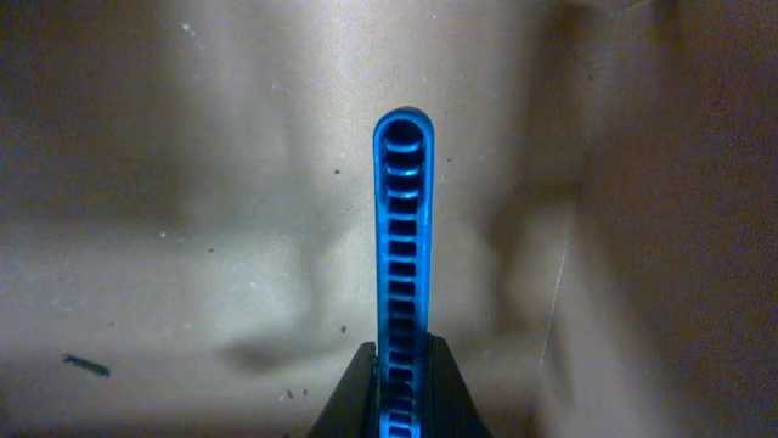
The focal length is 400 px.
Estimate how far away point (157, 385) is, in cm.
13.8
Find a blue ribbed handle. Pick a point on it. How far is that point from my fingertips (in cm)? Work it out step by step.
Where the fingertips would meet: pixel (384, 362), depth ≈ 9.5 cm
Blue ribbed handle: pixel (404, 138), depth ≈ 7.0 cm
Ahead = object depth - fingertip depth = 7.0 - 9.5 = -2.5 cm
Right of the fingertips ≈ 0.4 cm
Down from the fingertips ≈ -4.9 cm
Total distance = √(ahead² + right² + down²) = √((-2.5)² + 0.4² + (-4.9)²) = 5.5 cm
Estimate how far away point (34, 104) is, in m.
0.109
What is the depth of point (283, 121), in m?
0.114
